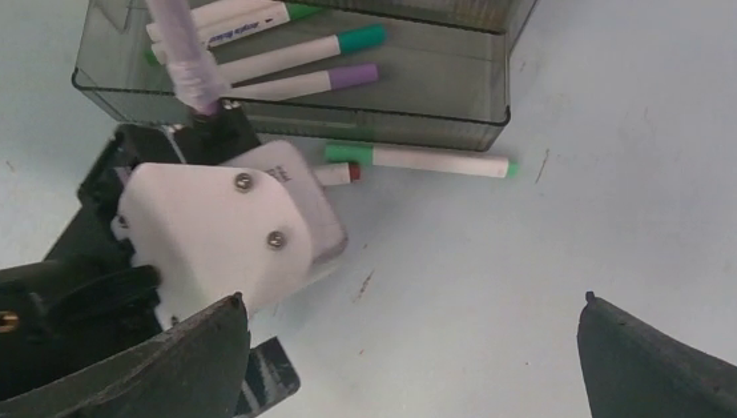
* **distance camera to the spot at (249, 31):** 38.0 centimetres
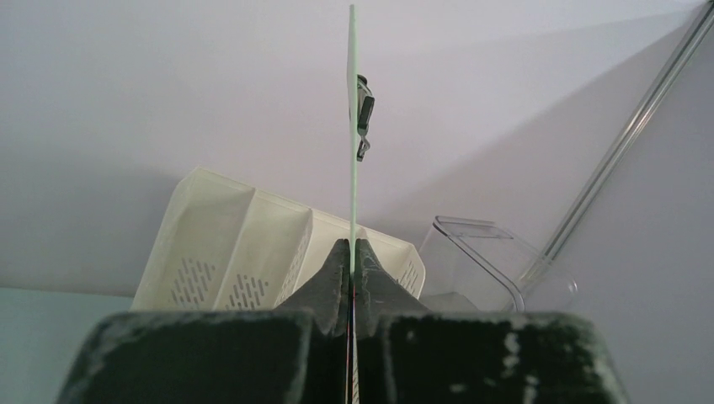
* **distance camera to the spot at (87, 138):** 46.9 centimetres
